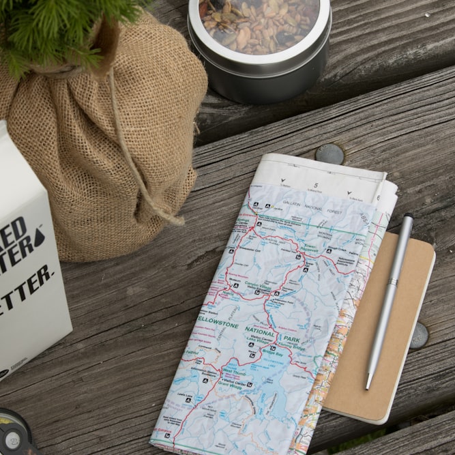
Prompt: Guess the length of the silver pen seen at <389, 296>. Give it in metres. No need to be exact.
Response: 0.13

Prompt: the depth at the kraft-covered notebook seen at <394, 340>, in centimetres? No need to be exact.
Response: 87

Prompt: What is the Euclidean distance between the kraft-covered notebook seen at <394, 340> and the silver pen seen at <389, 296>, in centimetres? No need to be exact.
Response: 3

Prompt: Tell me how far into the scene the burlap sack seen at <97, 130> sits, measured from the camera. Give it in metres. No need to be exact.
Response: 0.82

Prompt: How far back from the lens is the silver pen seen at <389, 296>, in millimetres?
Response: 874

